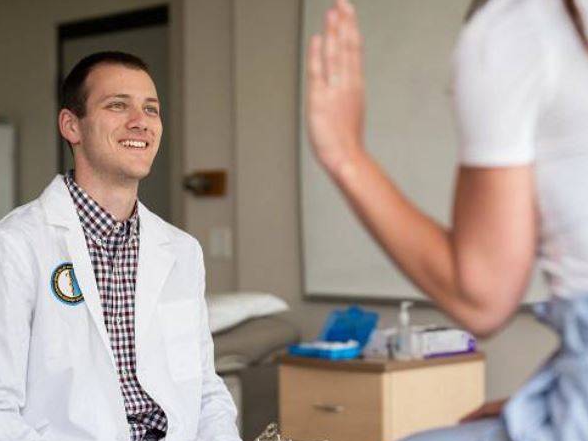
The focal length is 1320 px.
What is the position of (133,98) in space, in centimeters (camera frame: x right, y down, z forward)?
(-32, -24, 260)

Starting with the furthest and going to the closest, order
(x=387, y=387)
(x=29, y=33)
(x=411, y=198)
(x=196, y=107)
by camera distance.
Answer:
1. (x=29, y=33)
2. (x=196, y=107)
3. (x=411, y=198)
4. (x=387, y=387)

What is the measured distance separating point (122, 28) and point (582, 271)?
19.6ft

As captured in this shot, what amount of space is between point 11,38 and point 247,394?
147 inches

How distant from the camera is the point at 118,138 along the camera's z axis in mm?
2548

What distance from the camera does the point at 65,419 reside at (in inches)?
90.9

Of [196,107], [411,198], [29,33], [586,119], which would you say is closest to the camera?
[586,119]

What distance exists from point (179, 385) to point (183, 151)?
3.85 meters

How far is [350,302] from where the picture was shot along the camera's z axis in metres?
5.12

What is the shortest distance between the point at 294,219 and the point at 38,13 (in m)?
2.77

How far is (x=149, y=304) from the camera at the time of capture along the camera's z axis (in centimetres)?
248

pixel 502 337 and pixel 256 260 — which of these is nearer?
pixel 502 337

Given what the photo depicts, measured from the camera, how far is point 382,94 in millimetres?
4974

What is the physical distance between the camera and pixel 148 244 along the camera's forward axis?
254 centimetres

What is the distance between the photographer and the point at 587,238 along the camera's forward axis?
1.14 metres

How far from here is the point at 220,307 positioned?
483 cm

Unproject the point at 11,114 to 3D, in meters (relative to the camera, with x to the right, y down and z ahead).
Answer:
(-1.64, -0.61, 7.69)

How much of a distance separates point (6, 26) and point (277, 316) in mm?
3277

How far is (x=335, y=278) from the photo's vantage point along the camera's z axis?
17.0 feet

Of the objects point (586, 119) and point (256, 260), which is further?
point (256, 260)

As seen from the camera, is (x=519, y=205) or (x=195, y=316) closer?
(x=519, y=205)

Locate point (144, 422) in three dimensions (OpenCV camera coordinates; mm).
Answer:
(-276, 373, 2429)
